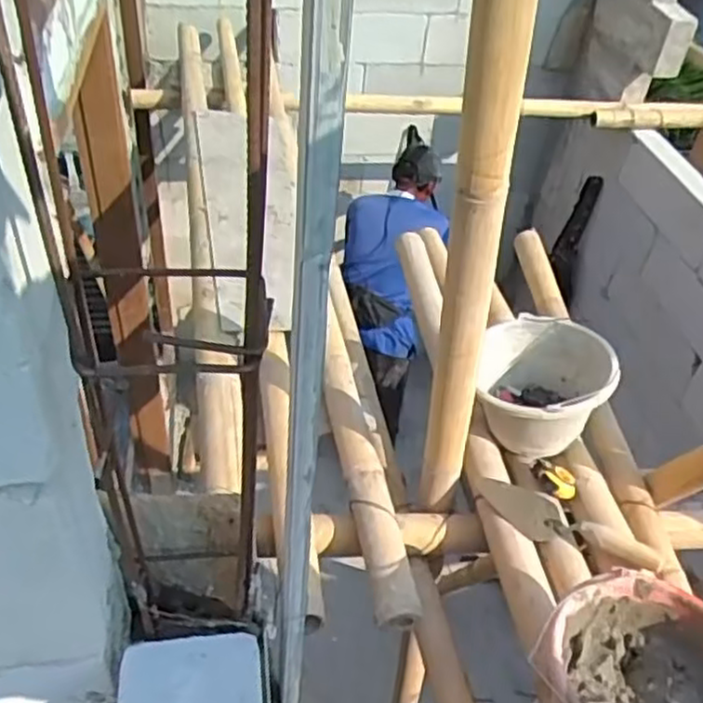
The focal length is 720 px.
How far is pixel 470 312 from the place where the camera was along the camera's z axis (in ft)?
3.173

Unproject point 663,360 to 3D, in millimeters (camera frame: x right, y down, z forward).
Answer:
(964, 27, 2234)

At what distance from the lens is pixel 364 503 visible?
45.04 inches

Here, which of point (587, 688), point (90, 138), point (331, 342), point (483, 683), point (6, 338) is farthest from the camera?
point (483, 683)

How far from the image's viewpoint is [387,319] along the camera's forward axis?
2.488 metres

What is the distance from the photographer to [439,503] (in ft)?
3.980

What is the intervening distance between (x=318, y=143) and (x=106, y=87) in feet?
5.648

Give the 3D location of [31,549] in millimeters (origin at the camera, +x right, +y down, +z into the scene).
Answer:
(-186, 115, 420)

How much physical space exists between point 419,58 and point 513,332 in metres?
1.643

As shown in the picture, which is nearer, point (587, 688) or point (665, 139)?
point (587, 688)

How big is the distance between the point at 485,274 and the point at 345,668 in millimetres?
1863

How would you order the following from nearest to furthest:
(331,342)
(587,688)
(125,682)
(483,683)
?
(125,682) → (587,688) → (331,342) → (483,683)

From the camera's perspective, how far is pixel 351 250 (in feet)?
8.624

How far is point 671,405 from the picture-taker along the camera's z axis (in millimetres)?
2264

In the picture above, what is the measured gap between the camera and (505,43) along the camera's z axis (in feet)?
2.443

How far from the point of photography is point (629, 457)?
123.2cm

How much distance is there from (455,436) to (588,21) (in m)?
1.903

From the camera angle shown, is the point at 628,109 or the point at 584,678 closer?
the point at 584,678

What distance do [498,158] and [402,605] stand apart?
2.043 ft

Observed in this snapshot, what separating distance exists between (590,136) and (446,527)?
67.09 inches

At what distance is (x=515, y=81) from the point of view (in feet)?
2.513

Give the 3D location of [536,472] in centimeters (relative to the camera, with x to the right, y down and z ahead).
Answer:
(30.1, 19.8, 117.9)
